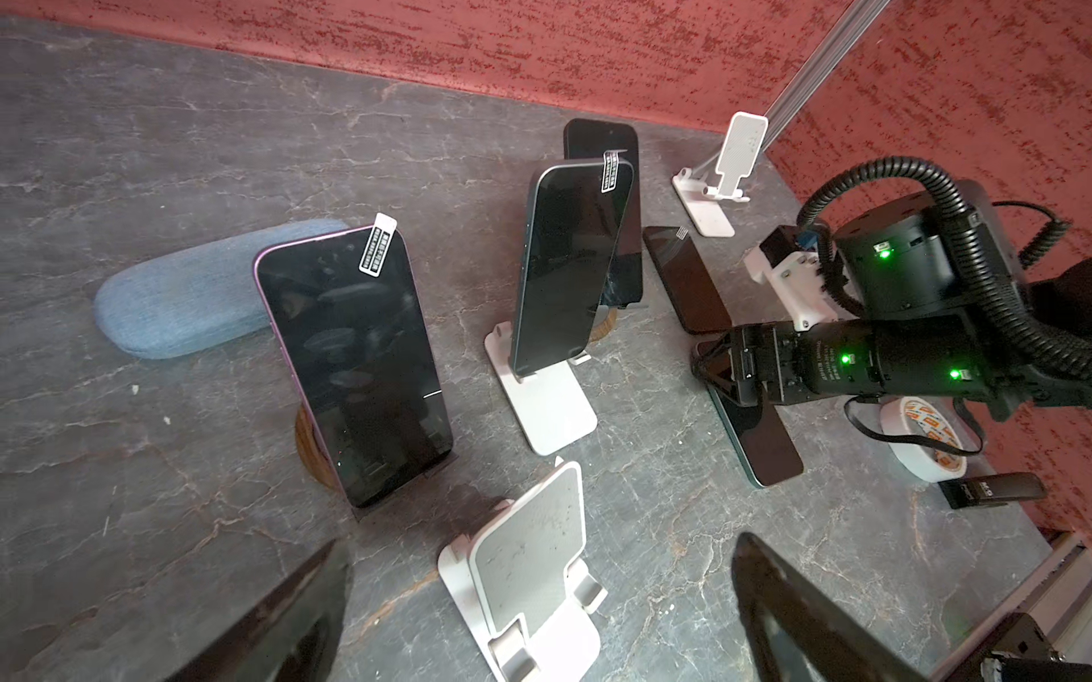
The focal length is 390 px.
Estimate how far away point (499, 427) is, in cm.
31.3
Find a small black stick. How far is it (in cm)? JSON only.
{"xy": [993, 490], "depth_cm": 42.5}
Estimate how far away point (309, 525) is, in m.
0.241
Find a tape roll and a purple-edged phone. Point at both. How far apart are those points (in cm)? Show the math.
Tape roll: at (907, 456), depth ≈ 44.5 cm
Purple-edged phone: at (354, 365), depth ≈ 20.6 cm
Offset across the image ≈ 53.7 cm
Depth offset = 44.5 − 20.6 = 23.9 cm
Total distance = √(offset across the image² + depth offset²) = √(53.7² + 23.9²) = 58.8 cm
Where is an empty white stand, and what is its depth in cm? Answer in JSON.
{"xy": [532, 567], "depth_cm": 18.8}
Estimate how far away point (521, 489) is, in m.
0.295
